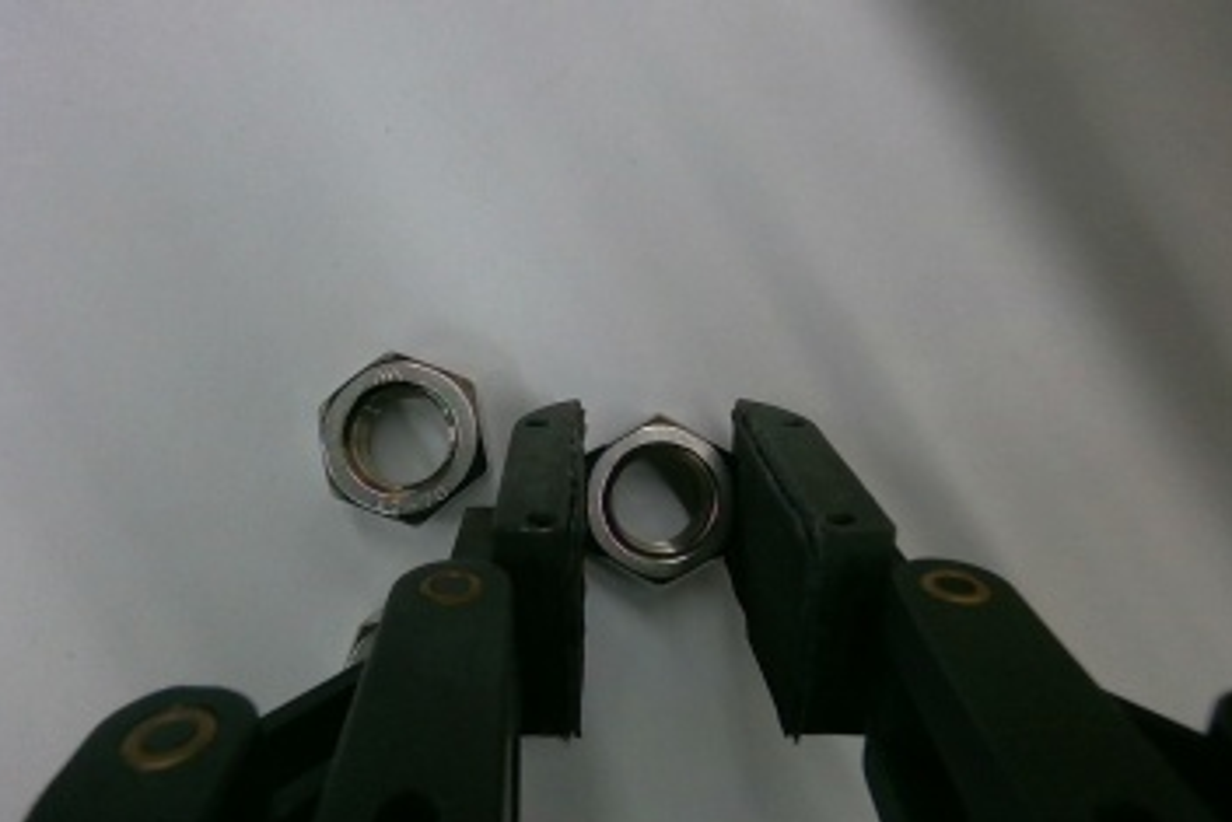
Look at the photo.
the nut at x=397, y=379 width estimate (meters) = 0.023
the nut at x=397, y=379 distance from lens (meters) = 0.103
